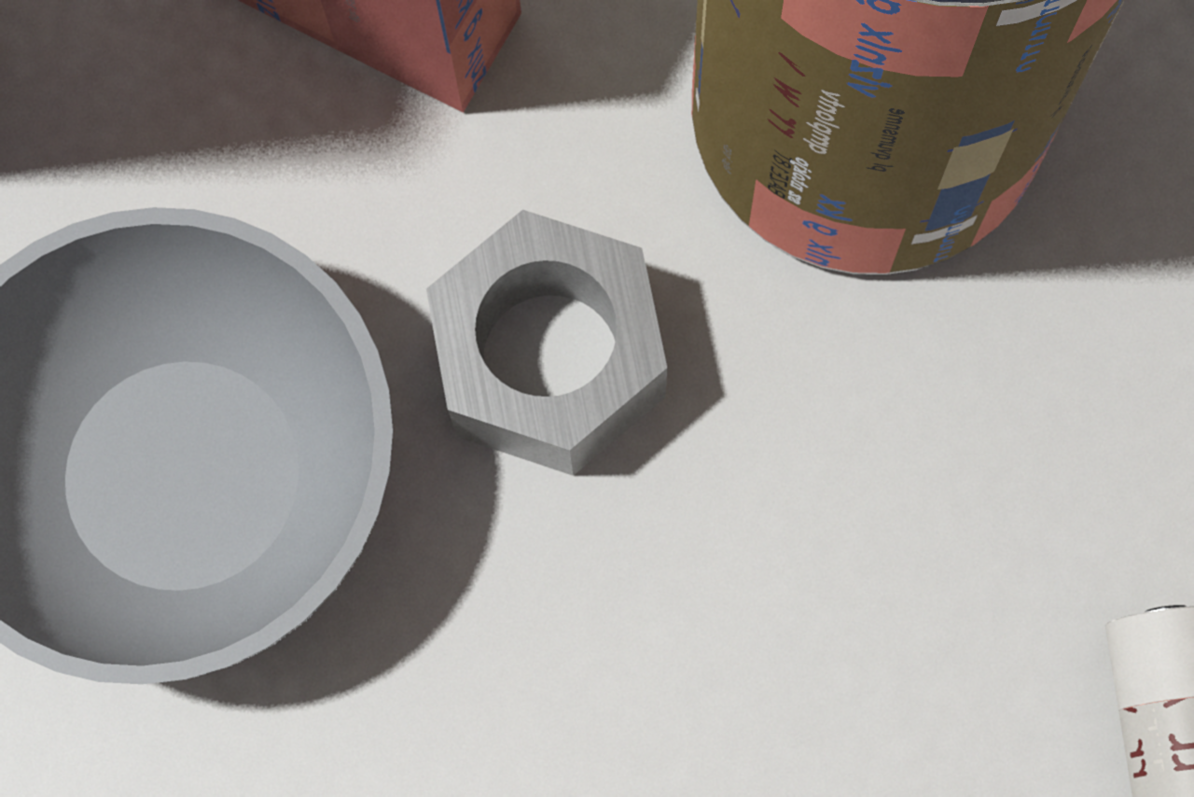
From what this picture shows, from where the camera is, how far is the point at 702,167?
395 millimetres

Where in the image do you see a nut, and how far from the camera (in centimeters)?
(520, 277), 37.6 centimeters

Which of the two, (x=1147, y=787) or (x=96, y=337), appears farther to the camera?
(x=96, y=337)

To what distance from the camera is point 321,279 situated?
0.358 metres

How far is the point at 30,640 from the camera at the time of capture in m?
0.343

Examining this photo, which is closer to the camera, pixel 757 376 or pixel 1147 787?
pixel 1147 787

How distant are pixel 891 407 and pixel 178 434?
12.9 cm

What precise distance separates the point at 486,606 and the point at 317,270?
0.220 ft

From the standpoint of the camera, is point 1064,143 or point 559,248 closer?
point 559,248

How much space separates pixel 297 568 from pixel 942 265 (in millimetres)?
130

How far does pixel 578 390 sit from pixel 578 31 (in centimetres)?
7.9

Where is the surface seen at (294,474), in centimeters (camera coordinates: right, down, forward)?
(-5.4, 1.4, 37.8)

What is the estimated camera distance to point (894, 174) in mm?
336

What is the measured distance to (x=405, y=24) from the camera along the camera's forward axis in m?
0.370

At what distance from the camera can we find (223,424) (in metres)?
0.380

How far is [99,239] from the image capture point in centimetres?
36.3

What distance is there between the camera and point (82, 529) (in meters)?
0.376

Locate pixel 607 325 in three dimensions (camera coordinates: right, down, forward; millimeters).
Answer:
(2, -13, 388)
